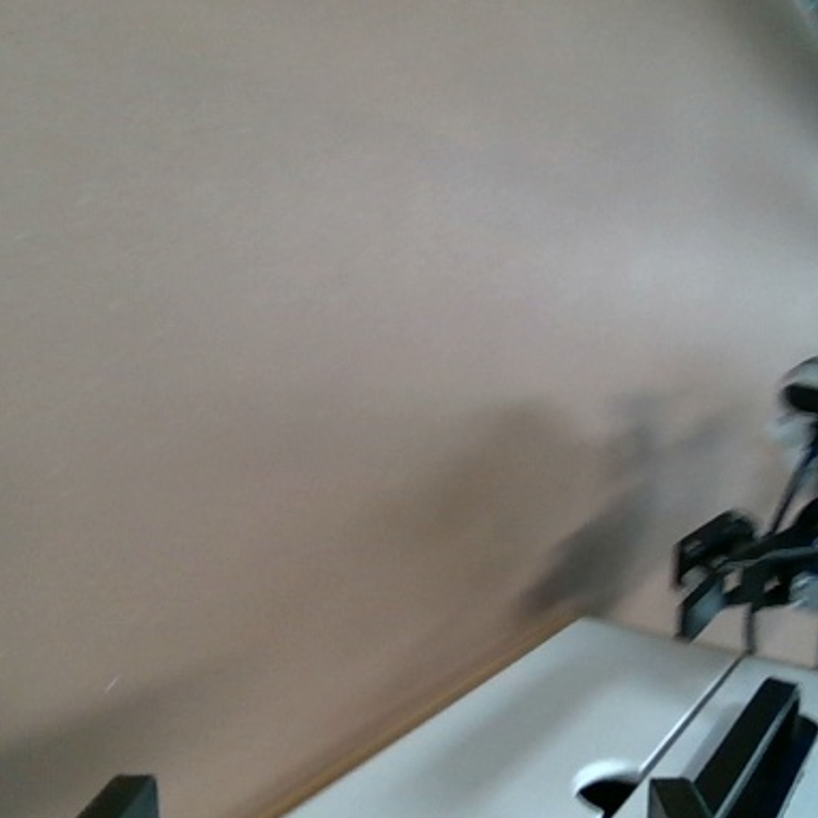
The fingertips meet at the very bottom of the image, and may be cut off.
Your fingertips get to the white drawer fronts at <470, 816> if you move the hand 1.5 cm right, 8.1 cm down and 14.8 cm forward.
